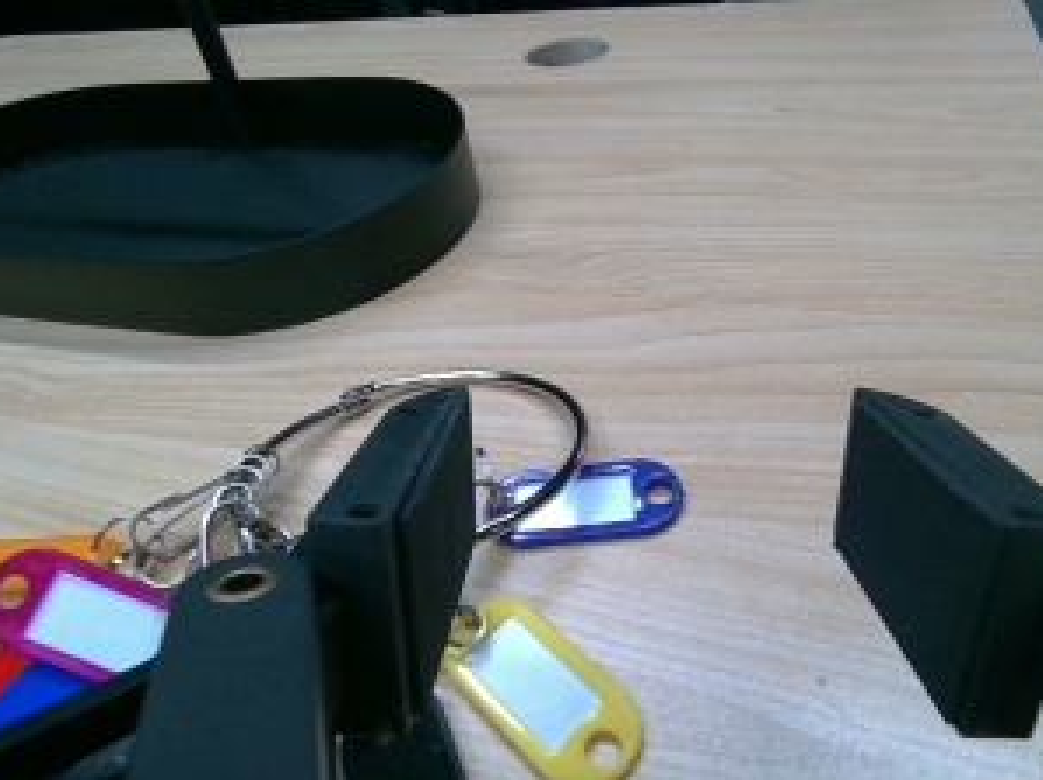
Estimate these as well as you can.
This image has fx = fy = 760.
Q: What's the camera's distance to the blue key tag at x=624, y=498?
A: 7 inches
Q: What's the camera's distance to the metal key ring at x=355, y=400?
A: 9 inches
